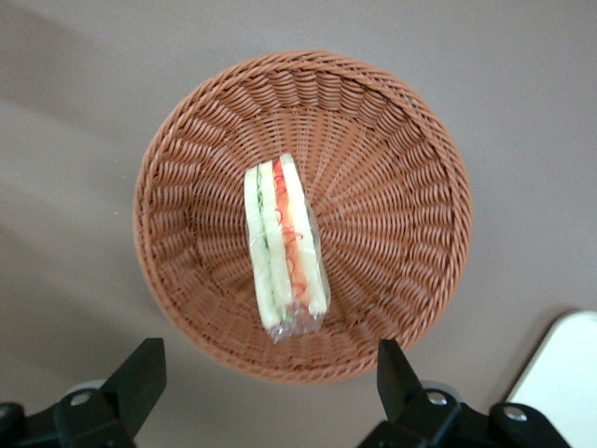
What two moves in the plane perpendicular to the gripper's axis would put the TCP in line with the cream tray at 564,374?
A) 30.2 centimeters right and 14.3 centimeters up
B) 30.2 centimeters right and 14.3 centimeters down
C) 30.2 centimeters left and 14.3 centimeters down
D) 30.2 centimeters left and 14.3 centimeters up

B

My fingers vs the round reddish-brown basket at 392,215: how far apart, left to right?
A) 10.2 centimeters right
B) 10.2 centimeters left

A

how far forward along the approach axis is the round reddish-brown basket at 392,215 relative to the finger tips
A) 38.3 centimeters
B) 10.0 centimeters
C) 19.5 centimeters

C

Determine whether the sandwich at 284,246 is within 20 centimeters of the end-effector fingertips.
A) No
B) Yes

B

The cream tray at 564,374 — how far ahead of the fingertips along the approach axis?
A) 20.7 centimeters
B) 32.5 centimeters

A

